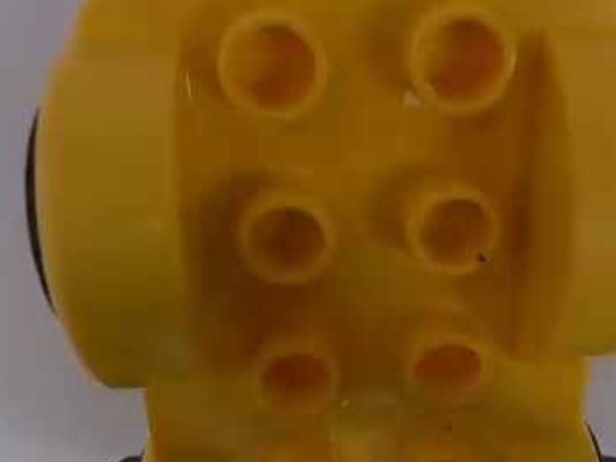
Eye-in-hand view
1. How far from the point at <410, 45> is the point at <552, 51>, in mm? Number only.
13
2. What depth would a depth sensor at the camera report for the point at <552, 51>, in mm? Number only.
61
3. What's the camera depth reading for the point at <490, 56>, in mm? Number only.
61
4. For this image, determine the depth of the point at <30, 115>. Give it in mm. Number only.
109
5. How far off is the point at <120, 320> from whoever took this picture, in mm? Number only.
62
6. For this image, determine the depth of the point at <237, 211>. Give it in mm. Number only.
67
